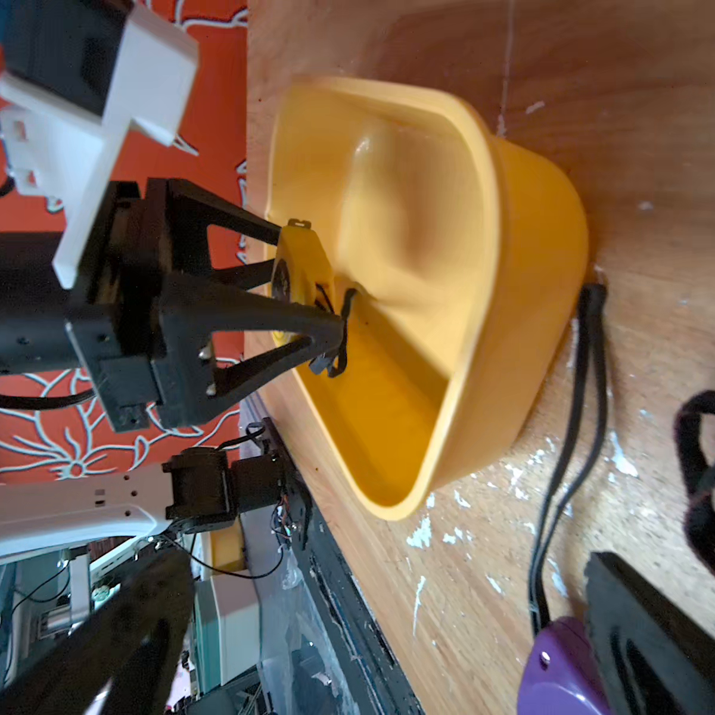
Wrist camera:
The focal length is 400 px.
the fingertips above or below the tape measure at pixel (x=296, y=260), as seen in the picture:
Below
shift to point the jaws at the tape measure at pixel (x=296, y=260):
Left 5.0 centimeters; up 3.6 centimeters
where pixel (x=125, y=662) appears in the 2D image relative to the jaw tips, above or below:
Below
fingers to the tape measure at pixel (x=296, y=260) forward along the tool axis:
13.3 centimeters
